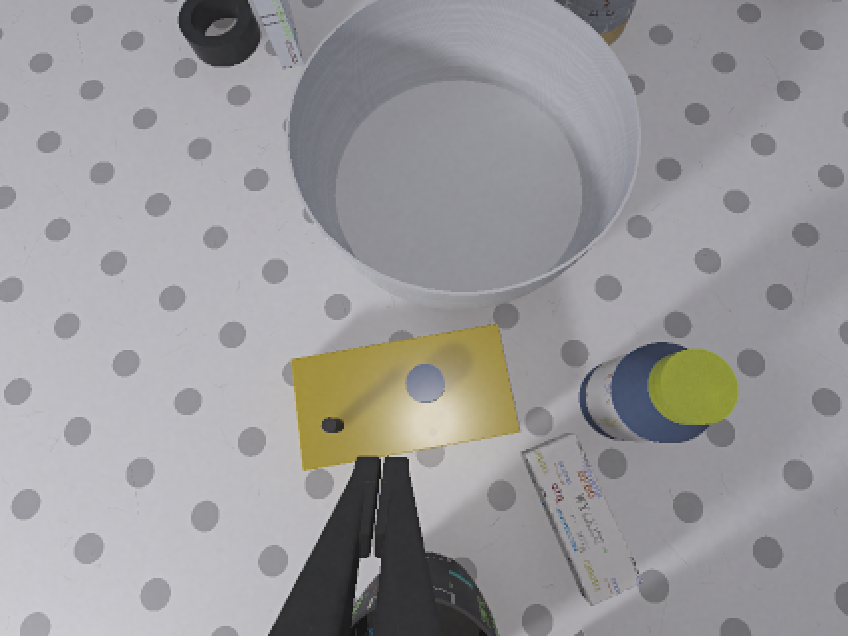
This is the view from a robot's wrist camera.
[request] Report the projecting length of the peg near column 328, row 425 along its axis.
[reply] 21 mm.
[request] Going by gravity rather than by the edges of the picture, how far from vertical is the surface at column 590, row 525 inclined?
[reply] 90 degrees.
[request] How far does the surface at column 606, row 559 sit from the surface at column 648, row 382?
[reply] 103 mm.
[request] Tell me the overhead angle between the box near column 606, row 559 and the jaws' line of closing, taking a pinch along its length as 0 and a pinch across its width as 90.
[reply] 67 degrees.
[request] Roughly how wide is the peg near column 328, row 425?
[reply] 7 mm.
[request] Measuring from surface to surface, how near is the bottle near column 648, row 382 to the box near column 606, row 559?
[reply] 13 mm.
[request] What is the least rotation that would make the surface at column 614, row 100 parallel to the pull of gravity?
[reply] 3 degrees.
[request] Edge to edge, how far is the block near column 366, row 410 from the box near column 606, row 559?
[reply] 11 mm.
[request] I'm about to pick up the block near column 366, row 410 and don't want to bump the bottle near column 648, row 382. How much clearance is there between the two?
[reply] 40 mm.
